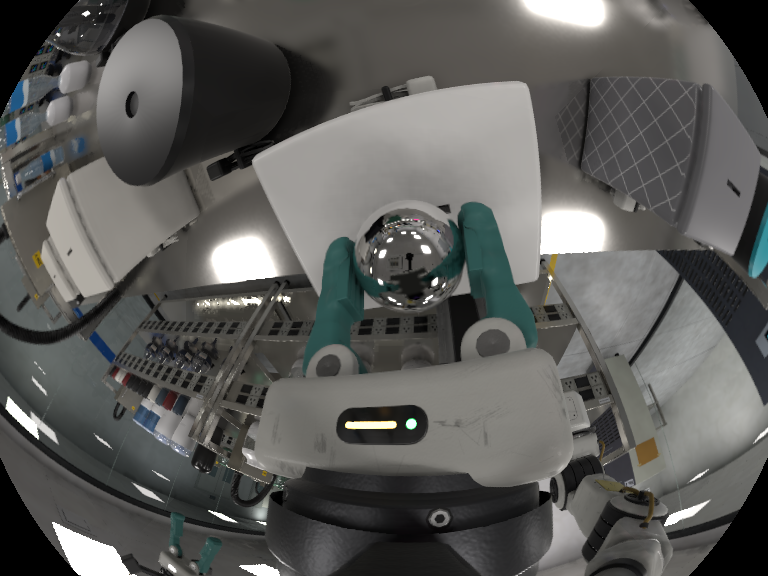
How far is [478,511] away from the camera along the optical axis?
0.03 meters

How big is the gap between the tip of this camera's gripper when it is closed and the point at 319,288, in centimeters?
9.3

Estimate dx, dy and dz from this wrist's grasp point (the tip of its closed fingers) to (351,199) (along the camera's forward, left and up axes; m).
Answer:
(0.021, 0.031, 0.028)

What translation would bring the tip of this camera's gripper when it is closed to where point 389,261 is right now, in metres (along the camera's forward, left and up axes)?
(-0.032, 0.010, -0.014)

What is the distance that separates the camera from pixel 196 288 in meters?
2.02

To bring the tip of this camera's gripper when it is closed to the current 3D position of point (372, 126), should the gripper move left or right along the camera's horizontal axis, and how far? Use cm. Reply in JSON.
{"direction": "left", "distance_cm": 1.8}

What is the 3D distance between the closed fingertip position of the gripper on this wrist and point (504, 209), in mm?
65

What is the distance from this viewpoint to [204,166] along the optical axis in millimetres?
292

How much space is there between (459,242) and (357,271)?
4.2cm

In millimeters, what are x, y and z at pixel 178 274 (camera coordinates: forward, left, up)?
(443, 469, 31)

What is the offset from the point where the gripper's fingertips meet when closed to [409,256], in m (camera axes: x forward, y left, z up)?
(-0.034, 0.003, -0.013)

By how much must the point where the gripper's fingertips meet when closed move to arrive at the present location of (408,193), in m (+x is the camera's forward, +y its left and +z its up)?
(0.016, -0.002, 0.030)

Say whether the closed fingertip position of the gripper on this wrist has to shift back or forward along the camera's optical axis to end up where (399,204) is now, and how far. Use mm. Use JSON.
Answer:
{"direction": "back", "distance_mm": 24}

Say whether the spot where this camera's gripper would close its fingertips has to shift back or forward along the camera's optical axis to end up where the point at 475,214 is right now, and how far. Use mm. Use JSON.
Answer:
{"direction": "back", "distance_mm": 24}

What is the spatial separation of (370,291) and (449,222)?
42 millimetres

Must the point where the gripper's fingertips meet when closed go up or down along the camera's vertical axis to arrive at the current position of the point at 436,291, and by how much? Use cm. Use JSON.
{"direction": "down", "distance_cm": 2.5}

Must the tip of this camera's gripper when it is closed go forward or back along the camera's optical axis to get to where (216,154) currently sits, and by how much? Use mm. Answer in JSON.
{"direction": "forward", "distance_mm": 72}

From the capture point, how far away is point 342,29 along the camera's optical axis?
0.580ft

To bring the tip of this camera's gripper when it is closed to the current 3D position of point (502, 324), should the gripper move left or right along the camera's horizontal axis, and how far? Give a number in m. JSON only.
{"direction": "right", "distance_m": 0.021}

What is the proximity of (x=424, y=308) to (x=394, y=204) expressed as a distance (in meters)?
0.04
